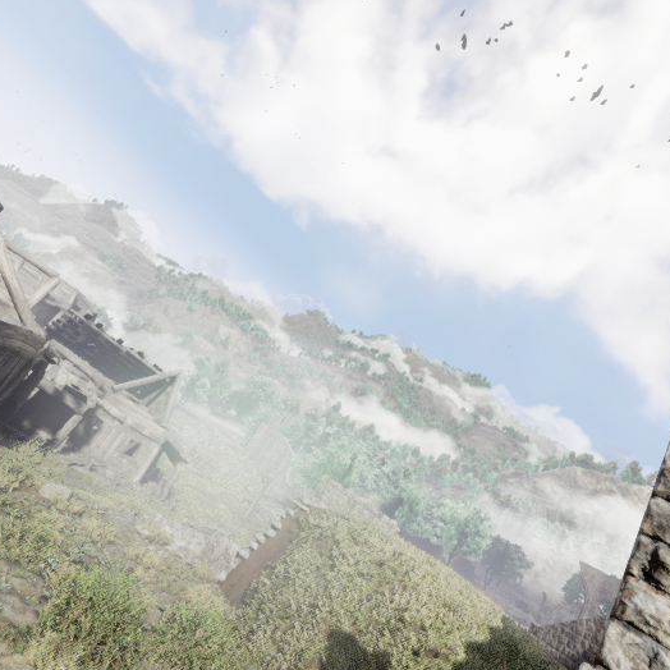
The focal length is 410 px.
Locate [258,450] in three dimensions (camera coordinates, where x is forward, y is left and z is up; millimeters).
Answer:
(64231, 11936, -18045)

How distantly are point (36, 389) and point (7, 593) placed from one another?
13.9 m

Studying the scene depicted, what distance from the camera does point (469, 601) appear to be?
10.1 m

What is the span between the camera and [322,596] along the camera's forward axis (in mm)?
9138

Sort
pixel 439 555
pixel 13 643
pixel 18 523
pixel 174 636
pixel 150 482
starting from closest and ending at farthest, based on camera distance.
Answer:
pixel 13 643 < pixel 174 636 < pixel 18 523 < pixel 150 482 < pixel 439 555

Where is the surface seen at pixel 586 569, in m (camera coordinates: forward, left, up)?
(53.42, -32.07, -29.97)

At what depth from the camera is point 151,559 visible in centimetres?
1034

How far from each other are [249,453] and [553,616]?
46050mm

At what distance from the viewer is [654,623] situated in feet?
9.71

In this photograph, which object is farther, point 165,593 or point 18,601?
point 165,593

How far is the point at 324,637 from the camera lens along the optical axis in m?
8.47

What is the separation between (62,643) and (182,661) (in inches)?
80.8

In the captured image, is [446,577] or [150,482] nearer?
[446,577]

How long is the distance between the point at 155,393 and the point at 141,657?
2363 cm

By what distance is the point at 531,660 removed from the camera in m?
8.88

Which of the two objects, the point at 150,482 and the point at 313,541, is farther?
the point at 150,482

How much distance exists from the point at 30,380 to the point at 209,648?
12.8 m

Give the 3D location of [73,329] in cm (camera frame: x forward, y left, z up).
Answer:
(2603, 1677, 37)

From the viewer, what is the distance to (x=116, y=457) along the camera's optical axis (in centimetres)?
2208

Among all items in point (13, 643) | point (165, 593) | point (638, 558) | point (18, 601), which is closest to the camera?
point (638, 558)

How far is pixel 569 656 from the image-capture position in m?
25.0

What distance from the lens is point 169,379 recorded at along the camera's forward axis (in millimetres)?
28266

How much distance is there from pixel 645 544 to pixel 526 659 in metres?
7.16
